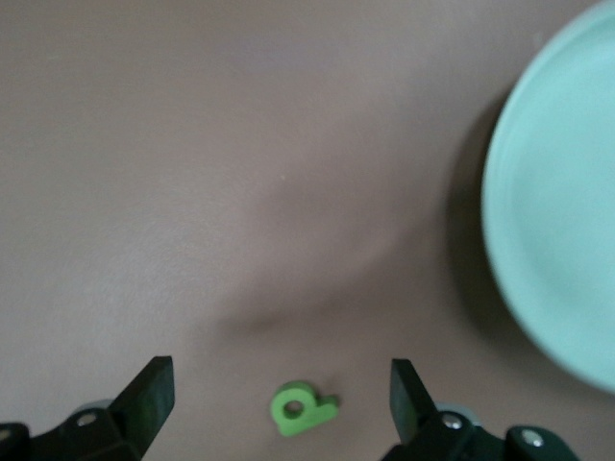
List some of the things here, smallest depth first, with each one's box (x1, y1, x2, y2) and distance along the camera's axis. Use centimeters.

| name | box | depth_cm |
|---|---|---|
| turquoise plate | [481, 2, 615, 393] | 19.8 |
| green letter toy | [270, 381, 338, 437] | 20.5 |

